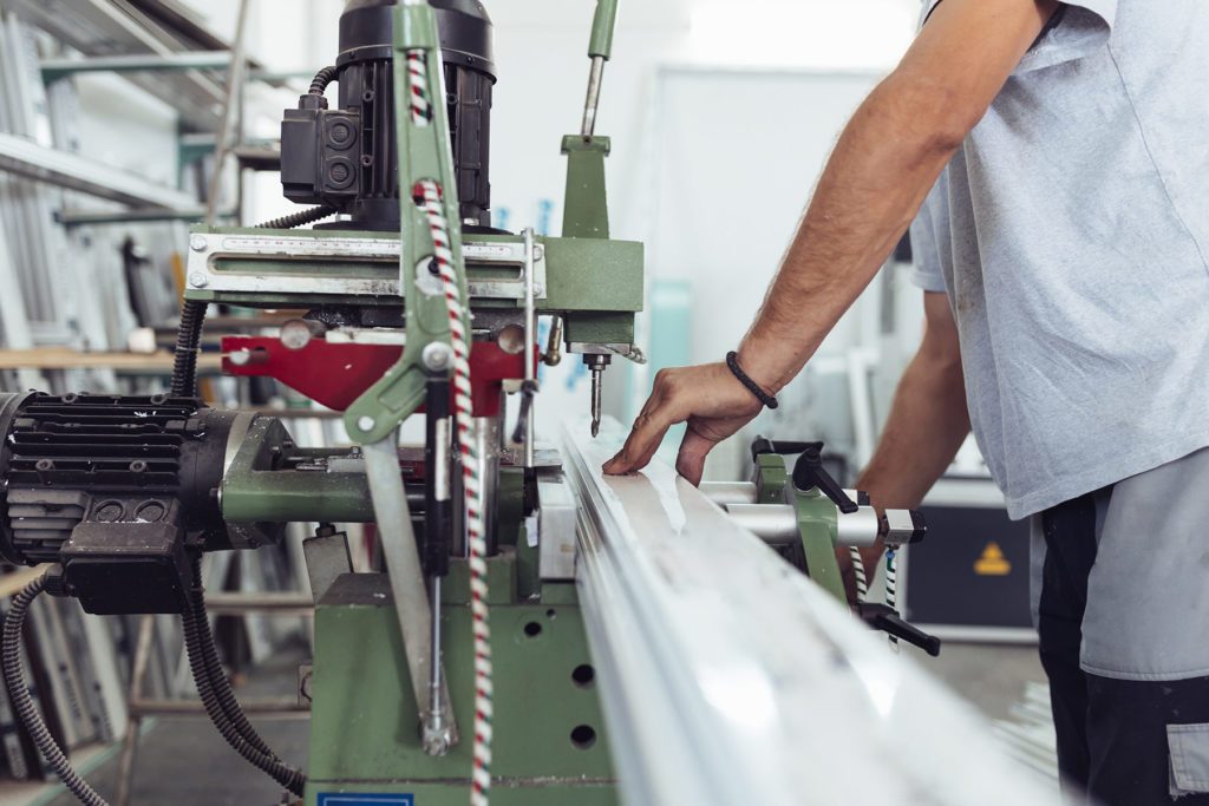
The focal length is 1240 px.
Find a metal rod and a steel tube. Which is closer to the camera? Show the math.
Metal rod: at (407, 585), depth ≈ 88.6 cm
Steel tube: at (593, 96), depth ≈ 109.2 cm
Comparison: 88.6 < 109.2
Answer: metal rod
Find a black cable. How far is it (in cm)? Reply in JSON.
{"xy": [215, 667], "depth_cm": 110.5}
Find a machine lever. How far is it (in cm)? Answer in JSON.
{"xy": [896, 626], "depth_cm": 96.0}
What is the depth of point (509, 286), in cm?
98.1
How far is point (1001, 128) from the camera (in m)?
1.039
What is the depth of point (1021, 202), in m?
1.040
